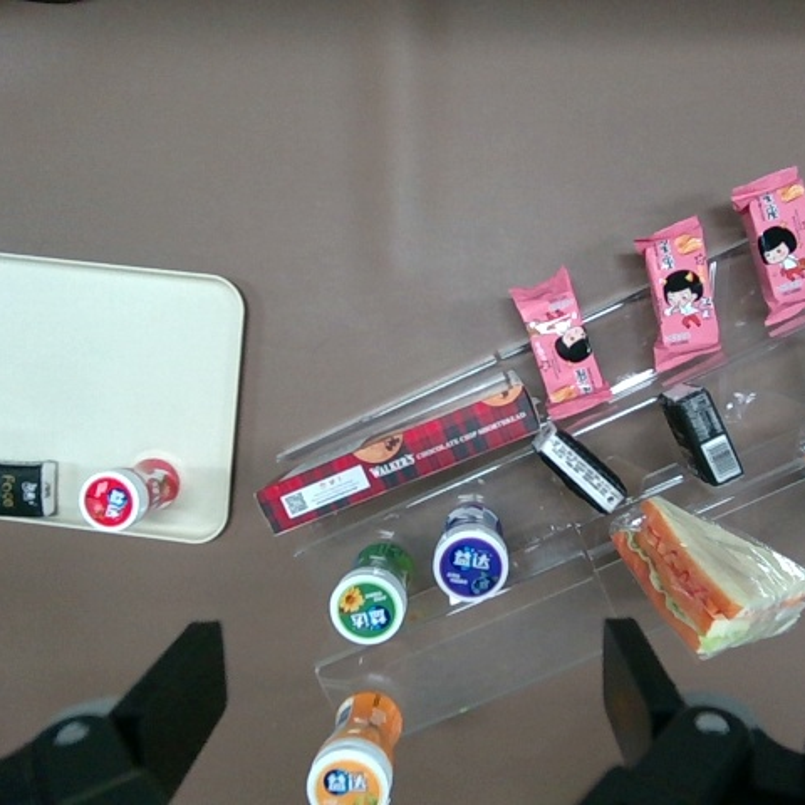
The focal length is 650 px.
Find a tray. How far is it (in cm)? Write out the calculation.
Position in the image: (93, 368)
Opposite edges: (57, 525), (84, 262)
Size in pixels = √((84 − 57)² + (525 − 262)²) = 264 px
Real size ≈ 26.9 cm
Depth = focal length × real size / size in pixels = 650 × 26.9 / 264 = 66.2 cm
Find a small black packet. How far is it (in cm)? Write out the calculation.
Position in the image: (696, 426)
Opposite edges: (677, 445), (723, 424)
Size in pixels = √((723 − 677)² + (445 − 424)²) = 51 px
Real size ≈ 3.8 cm
Depth = focal length × real size / size in pixels = 650 × 3.8 / 51 = 48.4 cm
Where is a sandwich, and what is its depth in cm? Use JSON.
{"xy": [723, 587], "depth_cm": 37.7}
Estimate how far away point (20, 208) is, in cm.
63.2
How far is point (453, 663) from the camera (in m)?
0.638
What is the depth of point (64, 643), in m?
0.666
